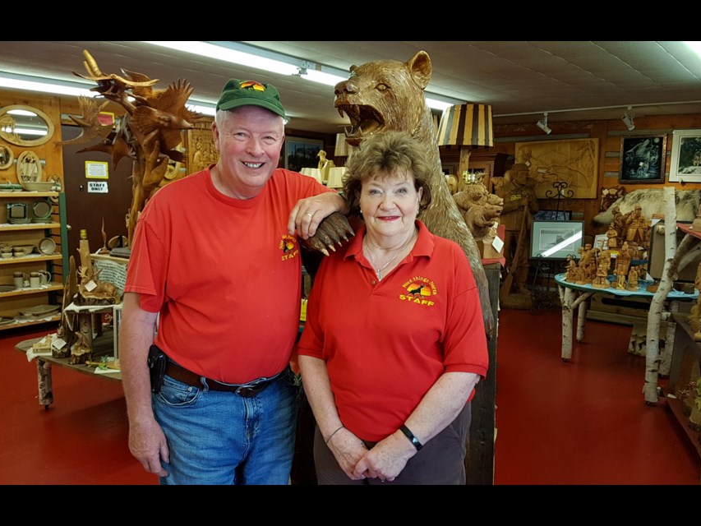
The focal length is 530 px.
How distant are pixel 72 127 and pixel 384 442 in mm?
7984

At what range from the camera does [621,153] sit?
28.4ft

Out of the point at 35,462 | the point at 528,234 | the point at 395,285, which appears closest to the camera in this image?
the point at 395,285

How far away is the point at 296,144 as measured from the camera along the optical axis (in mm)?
11806

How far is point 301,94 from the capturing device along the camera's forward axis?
7.18 m

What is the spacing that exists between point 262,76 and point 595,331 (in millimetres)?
5378

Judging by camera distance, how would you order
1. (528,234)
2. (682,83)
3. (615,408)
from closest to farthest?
1. (615,408)
2. (682,83)
3. (528,234)

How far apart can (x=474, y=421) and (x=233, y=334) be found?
1.20 m

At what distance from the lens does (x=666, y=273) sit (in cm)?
481

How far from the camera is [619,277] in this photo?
5516 millimetres

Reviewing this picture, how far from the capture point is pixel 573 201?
923 centimetres

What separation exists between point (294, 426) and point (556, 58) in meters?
4.41

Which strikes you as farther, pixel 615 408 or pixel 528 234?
pixel 528 234

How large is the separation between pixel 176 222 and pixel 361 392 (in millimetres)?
743

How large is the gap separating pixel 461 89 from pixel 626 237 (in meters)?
2.67

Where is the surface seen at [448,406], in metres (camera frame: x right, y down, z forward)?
(0.27, 0.40, 1.48)

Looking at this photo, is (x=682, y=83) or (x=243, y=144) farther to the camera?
(x=682, y=83)

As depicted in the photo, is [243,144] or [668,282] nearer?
[243,144]

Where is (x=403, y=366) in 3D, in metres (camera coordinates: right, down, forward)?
(0.15, 0.29, 1.49)

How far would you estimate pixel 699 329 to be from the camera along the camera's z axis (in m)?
3.92

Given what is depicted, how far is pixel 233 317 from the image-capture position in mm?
1590

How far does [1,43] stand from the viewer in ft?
15.4

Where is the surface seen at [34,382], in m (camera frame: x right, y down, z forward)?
(-2.99, 1.13, 5.01)
